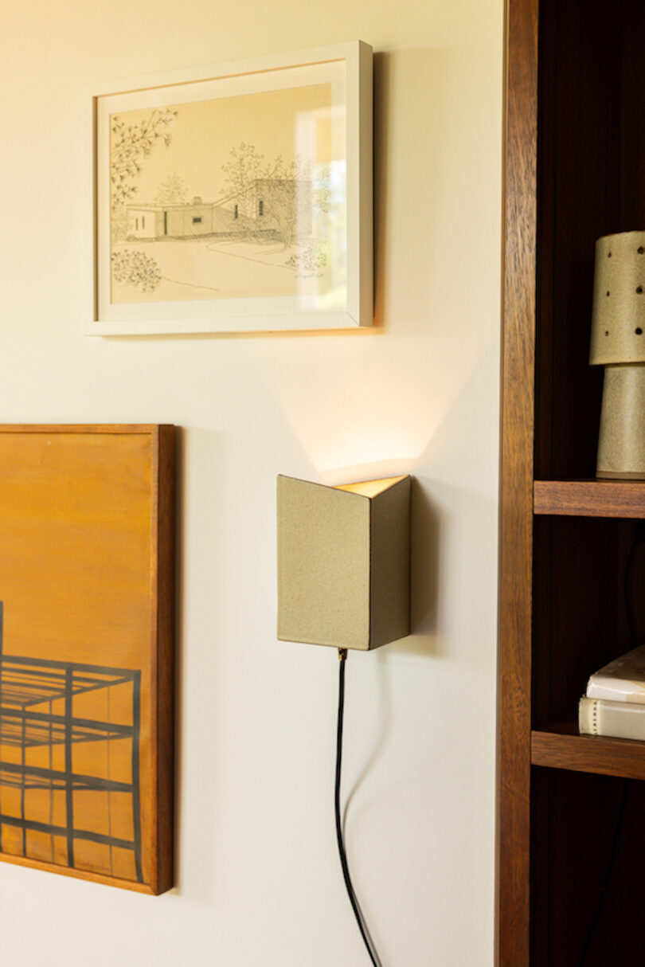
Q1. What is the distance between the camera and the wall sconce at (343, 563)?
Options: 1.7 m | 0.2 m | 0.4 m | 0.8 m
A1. 1.7 m

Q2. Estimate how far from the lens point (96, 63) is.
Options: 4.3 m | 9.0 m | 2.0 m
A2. 2.0 m

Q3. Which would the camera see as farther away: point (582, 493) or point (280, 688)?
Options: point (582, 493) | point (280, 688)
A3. point (280, 688)

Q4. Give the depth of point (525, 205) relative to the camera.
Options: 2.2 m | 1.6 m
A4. 1.6 m

